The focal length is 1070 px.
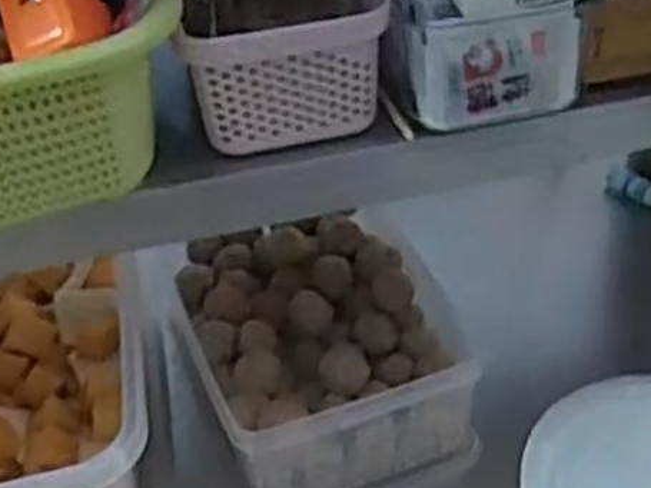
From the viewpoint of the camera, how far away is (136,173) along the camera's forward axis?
0.546 m

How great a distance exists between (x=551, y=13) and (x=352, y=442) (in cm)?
30.7

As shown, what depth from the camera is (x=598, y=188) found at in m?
1.013

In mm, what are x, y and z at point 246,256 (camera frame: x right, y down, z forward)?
(-59, 10, 823)

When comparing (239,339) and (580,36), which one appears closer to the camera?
(580,36)

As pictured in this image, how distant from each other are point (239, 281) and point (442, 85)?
30.7 cm

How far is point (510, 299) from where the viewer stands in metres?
1.056

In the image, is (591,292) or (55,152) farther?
(591,292)

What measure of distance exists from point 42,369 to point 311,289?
0.197 metres

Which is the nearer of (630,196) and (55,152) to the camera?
(55,152)

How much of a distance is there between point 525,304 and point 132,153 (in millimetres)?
607

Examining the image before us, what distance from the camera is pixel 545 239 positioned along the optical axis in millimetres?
1038

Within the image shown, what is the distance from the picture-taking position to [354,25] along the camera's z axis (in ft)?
1.717

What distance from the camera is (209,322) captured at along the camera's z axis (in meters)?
0.745

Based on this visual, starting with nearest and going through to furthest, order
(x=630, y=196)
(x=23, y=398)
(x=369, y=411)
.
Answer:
(x=369, y=411) → (x=23, y=398) → (x=630, y=196)

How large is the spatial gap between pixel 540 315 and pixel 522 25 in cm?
56.6

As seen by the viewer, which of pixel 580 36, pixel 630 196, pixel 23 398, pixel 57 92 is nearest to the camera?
pixel 57 92

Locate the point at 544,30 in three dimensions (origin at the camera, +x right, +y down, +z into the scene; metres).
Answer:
(0.111, -0.109, 0.533)

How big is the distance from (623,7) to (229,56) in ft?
0.776

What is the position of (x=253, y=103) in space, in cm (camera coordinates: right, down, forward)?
(-3.5, -7.0, 53.9)

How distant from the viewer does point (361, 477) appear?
0.713 meters

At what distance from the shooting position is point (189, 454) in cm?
77.3

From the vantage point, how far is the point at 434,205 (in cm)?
104.1
